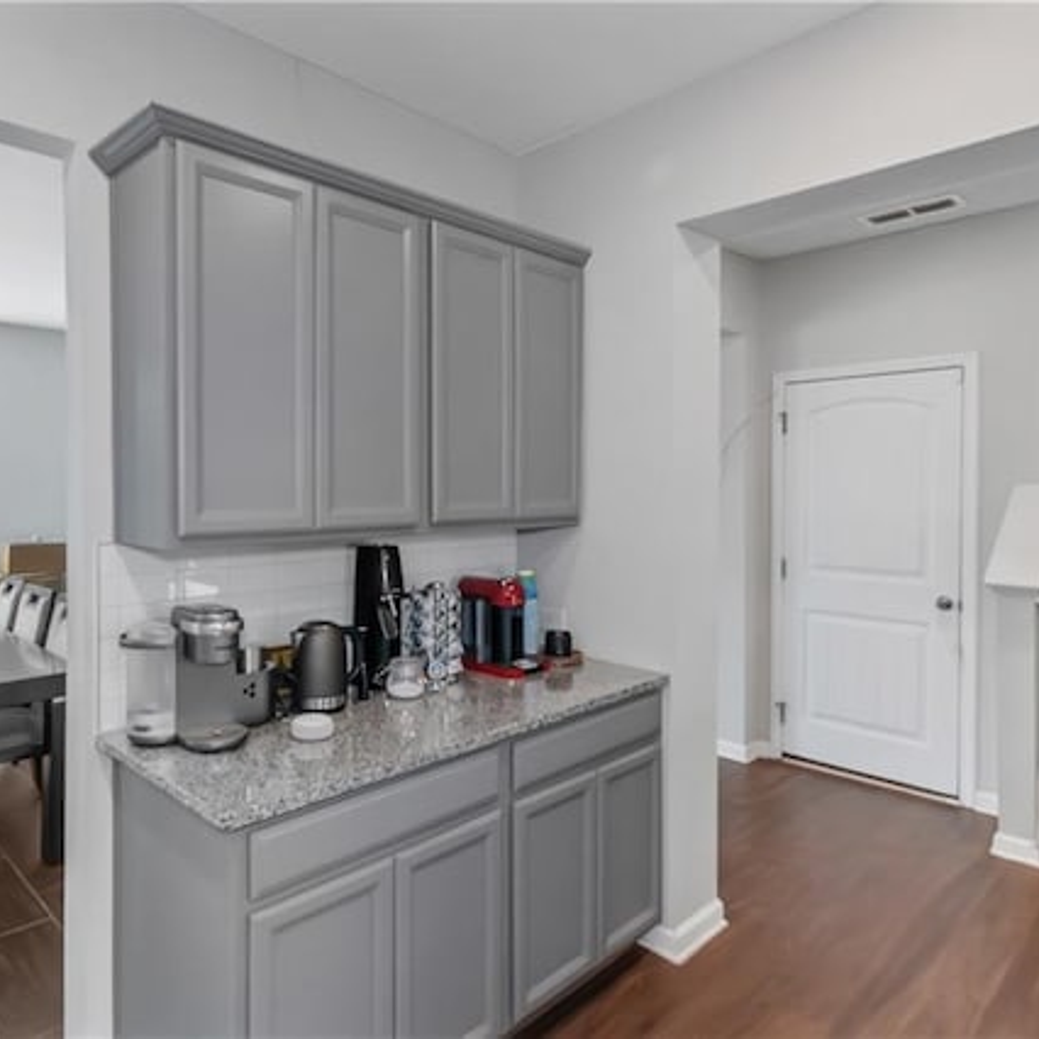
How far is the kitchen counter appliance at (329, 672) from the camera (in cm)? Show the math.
Opposite edges: (328, 620), (328, 713)
True span ≈ 24.8 cm
Apparent span = 713 - 620 = 93 px
Focal length ≈ 800 px
Depth = focal length · true span / apparent span = 800 · 24.8 / 93 = 213.3 cm
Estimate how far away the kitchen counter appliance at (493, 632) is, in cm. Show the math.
Opposite edges: (498, 576), (498, 676)
True span ≈ 33.0 cm
Apparent span = 676 - 576 = 100 px
Depth = focal length · true span / apparent span = 800 · 33.0 / 100 = 264.0 cm
